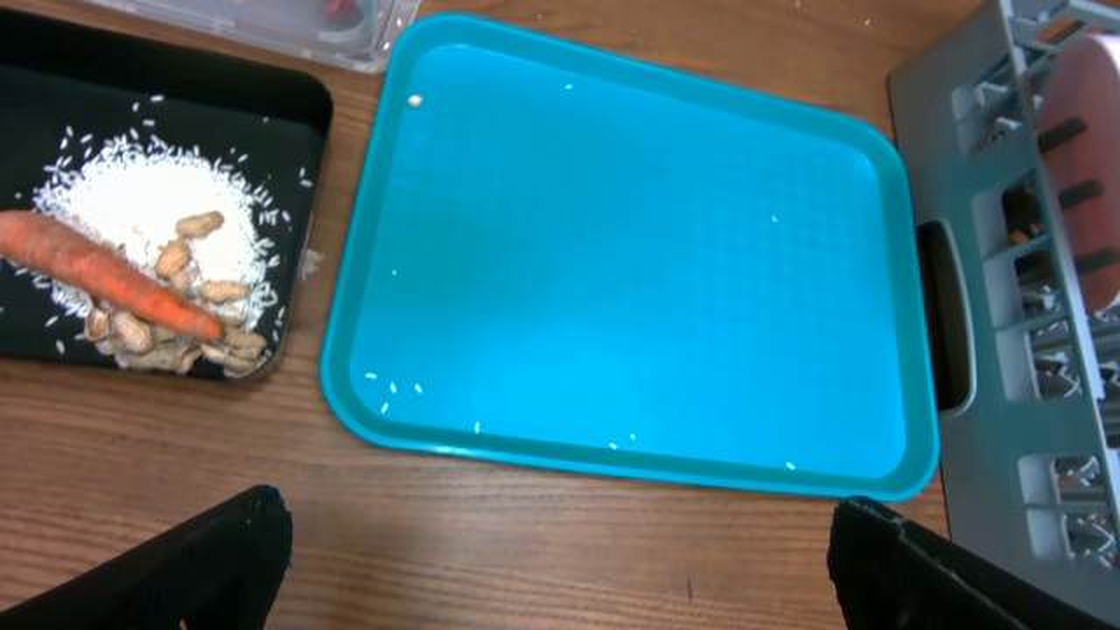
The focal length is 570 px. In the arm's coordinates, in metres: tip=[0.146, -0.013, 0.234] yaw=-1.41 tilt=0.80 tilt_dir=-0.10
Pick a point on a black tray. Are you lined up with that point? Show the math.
Black tray: pixel (79, 70)
Spot straight below the gripper: (447, 503)
Gap right in the image ≈ -0.229 m
Gap up in the image ≈ 0.237 m
Image right, in the arm's axes = (cos(yaw), sin(yaw)) = (cos(-1.41), sin(-1.41)) = (0.160, -0.987)
Image up, in the arm's axes = (-sin(yaw), cos(yaw)) = (0.987, 0.160)
Move = gap right · image right + gap up · image up = -0.229 · (0.160, -0.987) + 0.237 · (0.987, 0.160) = (0.197, 0.264) m
New position = tip + move = (0.146, -0.013) + (0.197, 0.264) = (0.343, 0.251) m
Length of the move = √(0.197² + 0.264²) = 0.329 m
Lined up (within 0.02 m)? 0.329 ≥ 0.02, so no
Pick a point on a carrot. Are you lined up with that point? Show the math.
Carrot: pixel (44, 245)
Spot straight below the gripper: (447, 503)
Gap right in the image ≈ -0.205 m
Gap up in the image ≈ 0.117 m
Image right, in the arm's axes = (cos(yaw), sin(yaw)) = (cos(-1.41), sin(-1.41)) = (0.160, -0.987)
Image up, in the arm's axes = (-sin(yaw), cos(yaw)) = (0.987, 0.160)
Move = gap right · image right + gap up · image up = -0.205 · (0.160, -0.987) + 0.117 · (0.987, 0.160) = (0.083, 0.221) m
New position = tip + move = (0.146, -0.013) + (0.083, 0.221) = (0.229, 0.208) m
Length of the move = √(0.083² + 0.221²) = 0.236 m
Lined up (within 0.02 m)? 0.236 ≥ 0.02, so no
